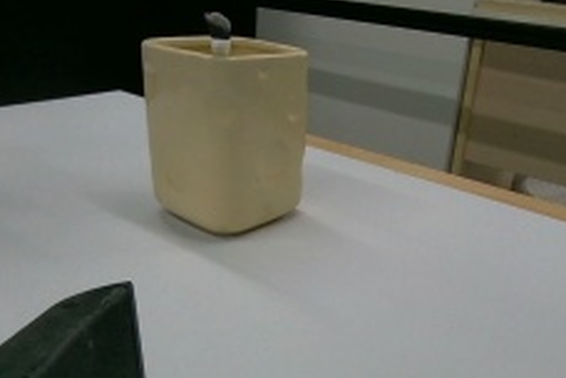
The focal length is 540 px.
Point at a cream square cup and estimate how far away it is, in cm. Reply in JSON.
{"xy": [227, 100], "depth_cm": 29.8}
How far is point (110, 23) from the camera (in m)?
1.036
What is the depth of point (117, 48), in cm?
107.4
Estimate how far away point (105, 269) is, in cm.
29.8
